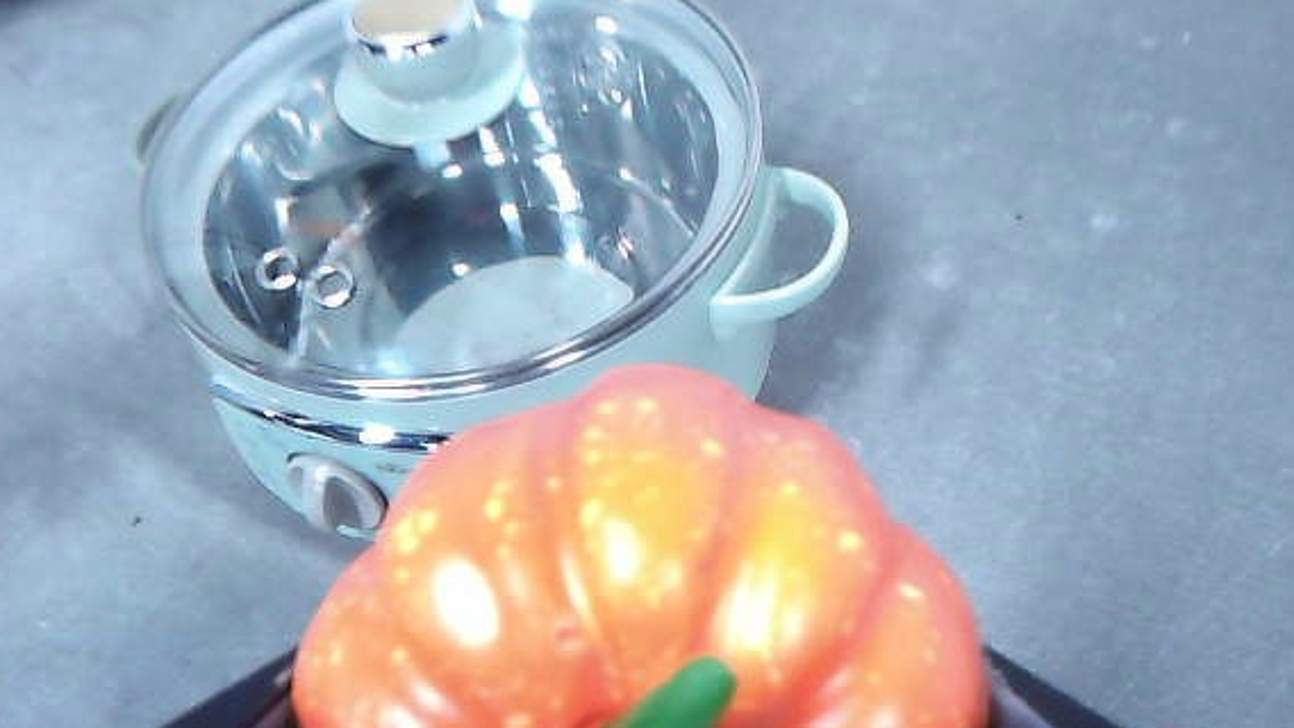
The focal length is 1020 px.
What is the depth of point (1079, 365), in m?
0.48
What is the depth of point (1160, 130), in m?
0.56
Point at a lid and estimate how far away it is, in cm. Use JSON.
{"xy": [462, 171], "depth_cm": 50.1}
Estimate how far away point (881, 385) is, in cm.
49.0
